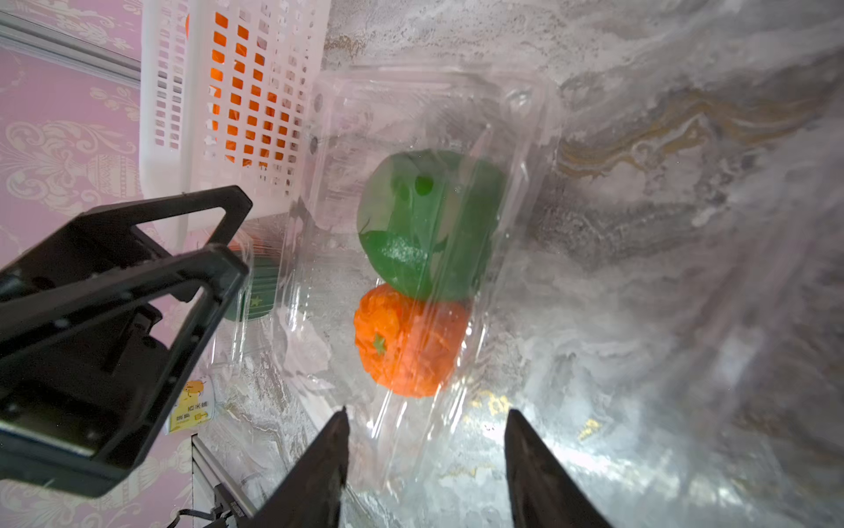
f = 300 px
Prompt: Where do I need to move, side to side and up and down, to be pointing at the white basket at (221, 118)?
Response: 5.7 in to the left, 3.0 in up

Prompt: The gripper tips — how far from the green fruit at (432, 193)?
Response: Approximately 3.2 in

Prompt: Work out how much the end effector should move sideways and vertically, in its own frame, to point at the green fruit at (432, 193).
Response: 0.1 in to the right, 2.2 in up

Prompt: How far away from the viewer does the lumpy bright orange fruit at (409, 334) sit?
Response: Approximately 5.6 in

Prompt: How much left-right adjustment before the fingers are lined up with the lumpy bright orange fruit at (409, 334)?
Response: 0.3 in to the left

